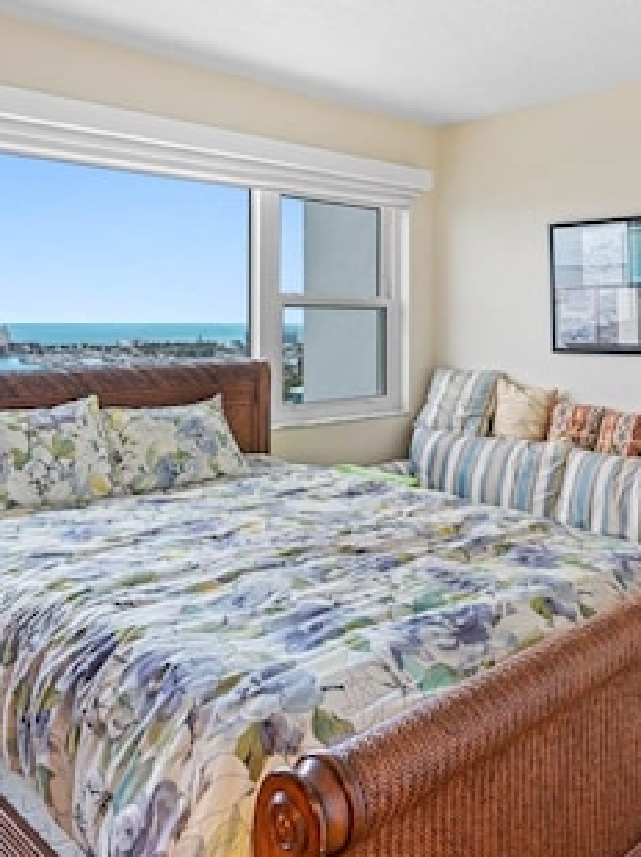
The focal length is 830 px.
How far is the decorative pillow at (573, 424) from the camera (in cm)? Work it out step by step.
Endpoints: (549, 417), (600, 427)
Real span ~ 23.9 cm
Span in the image = sqrt((600 - 549)**2 + (427 - 417)**2) = 52 px
Depth = focal length * real span / span in the image = 830 * 23.9 / 52 = 381.5 cm
